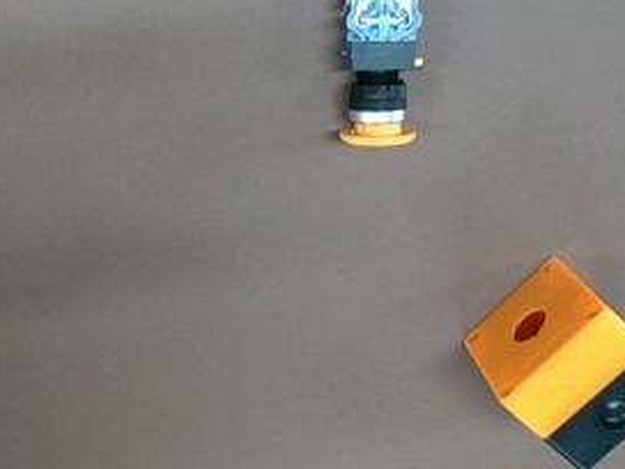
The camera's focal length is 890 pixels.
Depth check: which is nearer the camera, the spot at x=410, y=389 or the spot at x=93, y=72?
A. the spot at x=410, y=389 B. the spot at x=93, y=72

B

Estimate, in the real 3D scene, the distance from the spot at x=580, y=293 to the spot at x=449, y=113.
A. 3.1 inches B. 2.2 inches C. 6.4 inches D. 4.5 inches

D

Guess how far the spot at x=476, y=111 is from the lens.
A. 189.5 inches B. 40.9 inches C. 19.0 inches D. 88.0 inches

C

Judge whether the spot at x=580, y=293 lies more than 13 inches away from the camera.
A. No B. Yes

B

Calculate the distance from the spot at x=410, y=389 to the spot at x=93, y=72.
A. 21.3 inches B. 14.7 inches C. 10.1 inches

C

How far from the spot at x=24, y=237 is the spot at x=476, y=111?
A. 6.9 inches B. 10.0 inches

B

How far does the camera sit from the spot at x=139, y=19?
A. 8.7 inches B. 17.6 inches

B

Quick one: depth of the spot at x=24, y=237?
A. 13.0 inches B. 8.9 inches C. 18.8 inches

C

